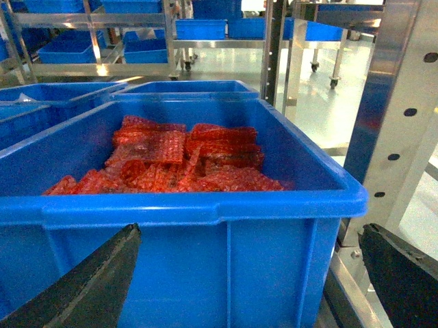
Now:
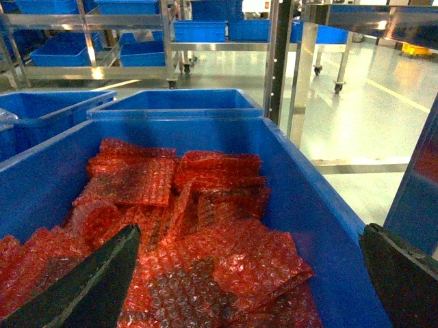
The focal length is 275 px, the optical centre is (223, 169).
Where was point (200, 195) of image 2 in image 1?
[206, 159]
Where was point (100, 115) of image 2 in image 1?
[121, 97]
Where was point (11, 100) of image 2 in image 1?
[31, 90]
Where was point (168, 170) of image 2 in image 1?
[180, 139]
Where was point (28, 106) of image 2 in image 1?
[47, 95]
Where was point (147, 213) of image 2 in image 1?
[165, 170]
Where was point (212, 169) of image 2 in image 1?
[216, 139]
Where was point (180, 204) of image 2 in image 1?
[192, 161]
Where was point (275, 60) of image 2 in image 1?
[270, 53]
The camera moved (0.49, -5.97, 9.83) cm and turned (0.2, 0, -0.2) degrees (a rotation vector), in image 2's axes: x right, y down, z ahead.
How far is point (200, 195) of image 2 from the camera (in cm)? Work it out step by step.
In image 1: (206, 159)
Lens distortion: small
With the camera's turn undone = (206, 159) rotated by (-0.2, 0, 0.2) degrees = (206, 160)
Disparity in y = 160 − 195 = -35 px
Pixels from centre = 160 − 169 = -9 px
Depth = (focal length × move down − pixels from centre × move ahead) ÷ disparity = (275 × (-5.97) − (-9) × 9.83) ÷ (-35) = (-1641.75 − (-88.47)) ÷ (-35) = -1553.28 ÷ (-35) = 44.4 cm
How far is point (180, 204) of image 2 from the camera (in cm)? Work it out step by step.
In image 1: (192, 161)
Lens distortion: small
With the camera's turn undone = (192, 161) rotated by (-0.2, 0, 0.2) degrees = (192, 162)
Disparity in y = 162 − 204 = -42 px
Pixels from centre = 162 − 169 = -7 px
Depth = (focal length × move down − pixels from centre × move ahead) ÷ disparity = (275 × (-5.97) − (-7) × 9.83) ÷ (-42) = (-1641.75 − (-68.81)) ÷ (-42) = -1572.94 ÷ (-42) = 37.5 cm
